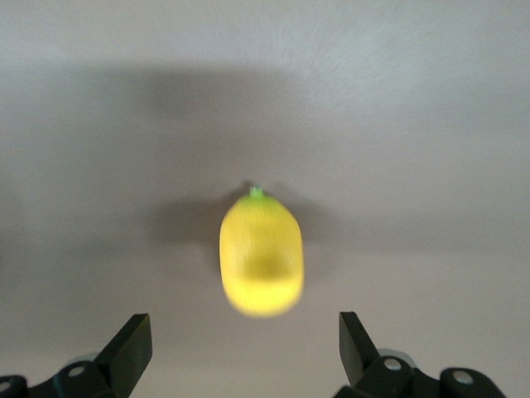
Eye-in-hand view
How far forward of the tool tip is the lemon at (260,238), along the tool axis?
4.2 cm ahead.

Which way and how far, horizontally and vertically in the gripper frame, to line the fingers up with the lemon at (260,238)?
Go 0.7 cm right and 3.1 cm up.

